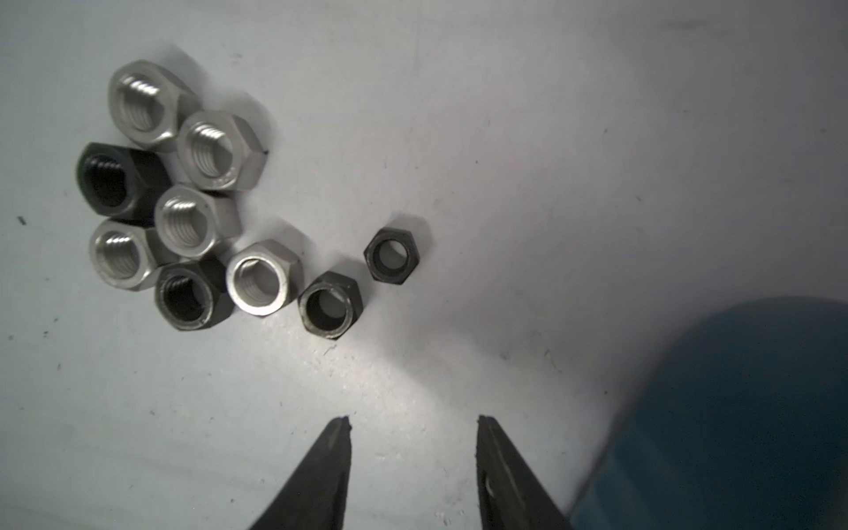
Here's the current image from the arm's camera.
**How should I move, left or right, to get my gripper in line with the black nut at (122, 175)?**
left

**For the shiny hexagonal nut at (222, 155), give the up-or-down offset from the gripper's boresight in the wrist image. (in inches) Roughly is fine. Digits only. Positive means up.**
3

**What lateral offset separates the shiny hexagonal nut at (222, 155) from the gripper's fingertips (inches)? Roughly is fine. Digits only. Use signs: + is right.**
-3

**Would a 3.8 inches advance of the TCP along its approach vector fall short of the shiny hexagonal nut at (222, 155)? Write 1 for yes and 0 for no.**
0

